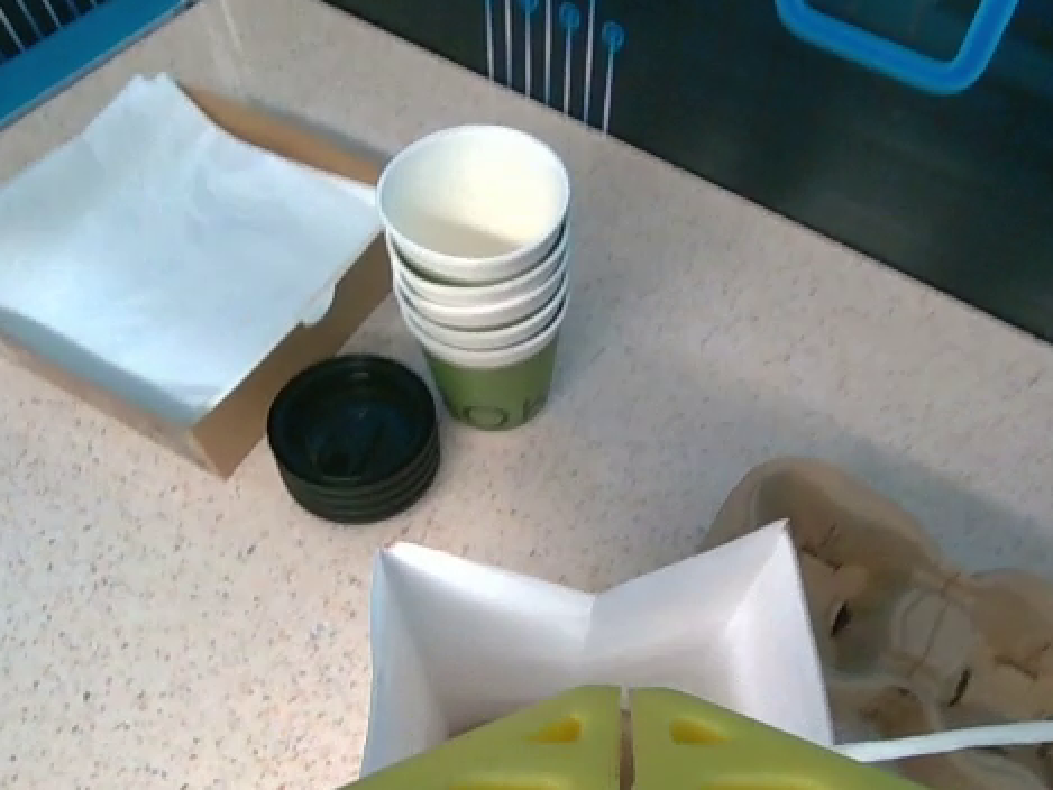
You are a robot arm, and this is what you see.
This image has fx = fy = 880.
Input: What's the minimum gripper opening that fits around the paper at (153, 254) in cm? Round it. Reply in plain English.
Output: 20cm, roughly.
